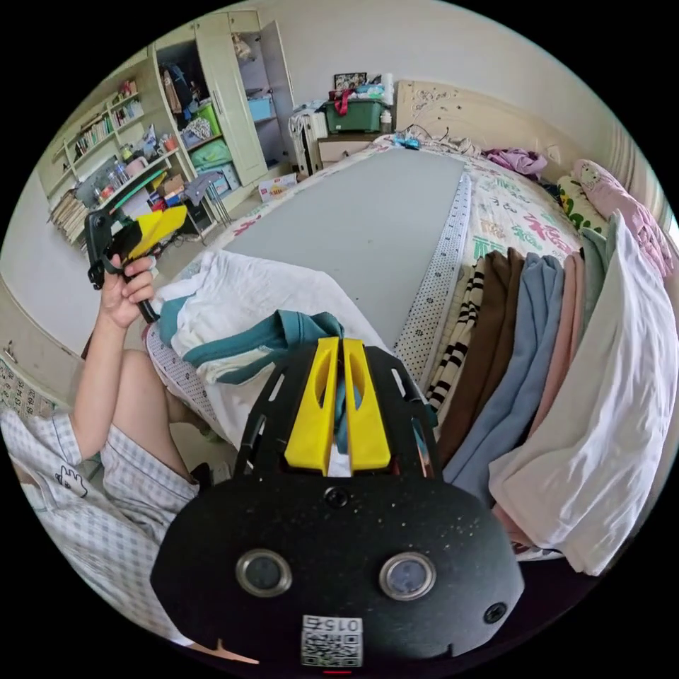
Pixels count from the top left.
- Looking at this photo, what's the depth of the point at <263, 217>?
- 58.4 cm
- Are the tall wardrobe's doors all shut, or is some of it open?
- Partly open
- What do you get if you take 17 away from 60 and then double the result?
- You get 86, because 60 minus 17 is 43 and twice 43 is 86.
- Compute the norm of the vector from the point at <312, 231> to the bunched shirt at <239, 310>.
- 29.0 cm
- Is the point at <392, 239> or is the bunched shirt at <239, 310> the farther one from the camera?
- The point at <392, 239>
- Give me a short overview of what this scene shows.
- A bedroom is seen through a round fisheye view, with a large grey board lying on a bed and clothes laid out beside it. A person in checked clothes sits at the left holding a gripper, and another gripper is in the foreground. Shelves and a wardrobe filled with belongings stand in the background.
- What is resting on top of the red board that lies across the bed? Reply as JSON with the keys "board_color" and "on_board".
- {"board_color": "grey, not red", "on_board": "a white garment with teal parts"}
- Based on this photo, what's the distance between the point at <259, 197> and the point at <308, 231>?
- 259.1 cm
